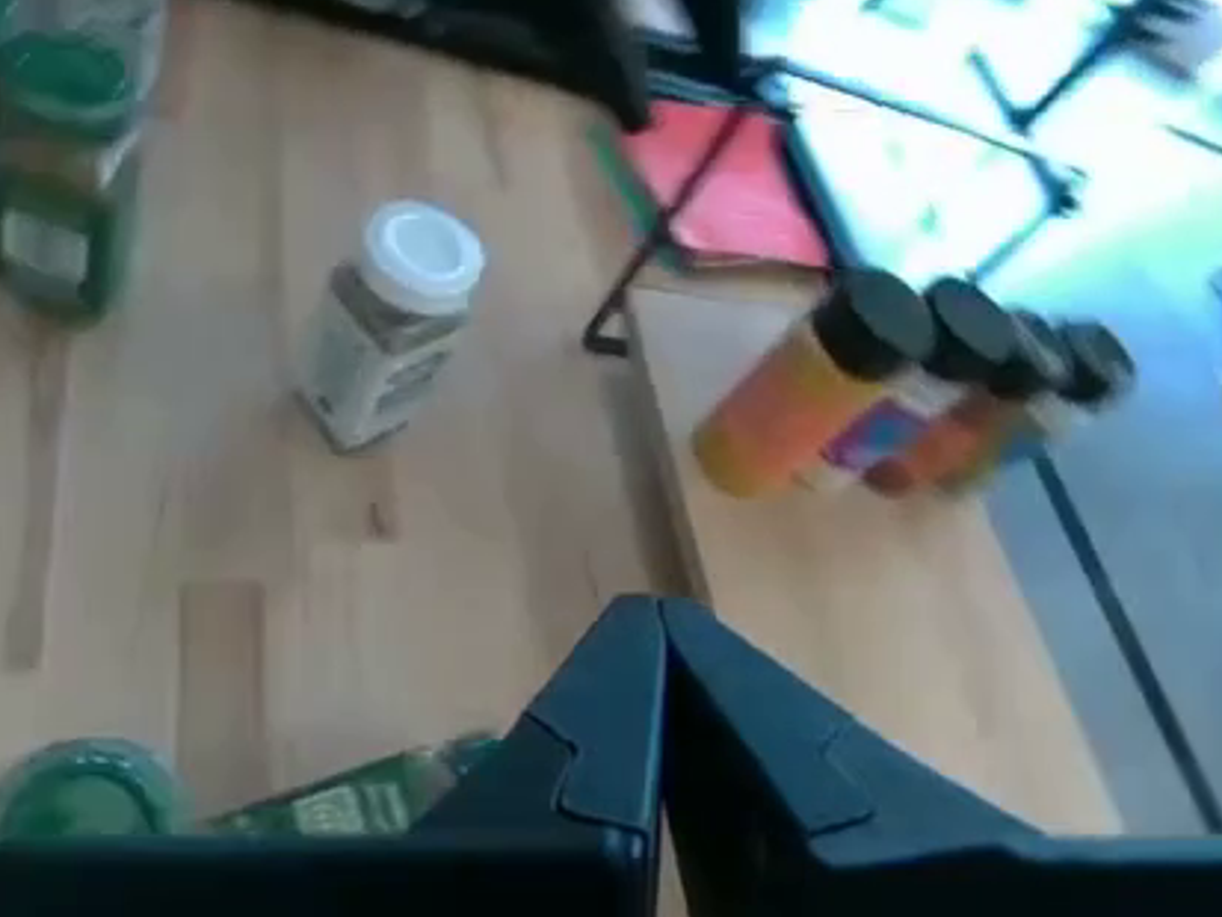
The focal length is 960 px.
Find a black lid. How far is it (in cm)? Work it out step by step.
Position in the image: (868, 317)
Edges: (835, 273), (904, 366)
Apparent size = sqrt((904 - 835)**2 + (366 - 273)**2) = 116 px
Real size ~ 4.4 cm
Depth = focal length * real size / apparent size = 960 * 4.4 / 116 = 36.4 cm
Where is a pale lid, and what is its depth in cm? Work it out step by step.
Position in the image: (421, 261)
Edges: (364, 240), (476, 278)
Apparent size = sqrt((476 - 364)**2 + (278 - 240)**2) = 118 px
Real size ~ 4.2 cm
Depth = focal length * real size / apparent size = 960 * 4.2 / 118 = 34.2 cm
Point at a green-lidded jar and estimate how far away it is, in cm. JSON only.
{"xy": [60, 155], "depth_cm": 32.4}
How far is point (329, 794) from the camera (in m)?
0.299
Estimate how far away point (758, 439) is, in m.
0.412
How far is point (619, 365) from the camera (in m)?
0.521
